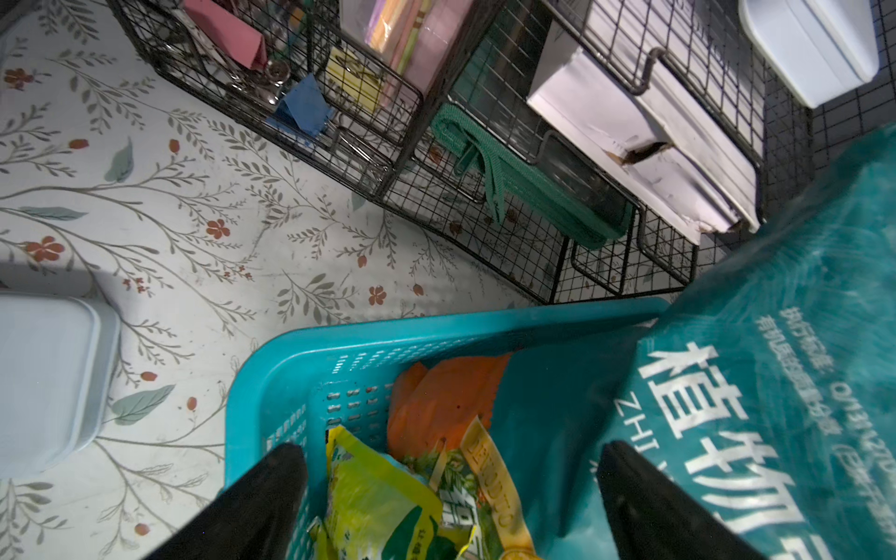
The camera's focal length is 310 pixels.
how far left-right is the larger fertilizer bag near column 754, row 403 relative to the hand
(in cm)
Something like 10.9 cm right.
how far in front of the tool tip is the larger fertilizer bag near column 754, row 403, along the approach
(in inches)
Something like 0.7 in.
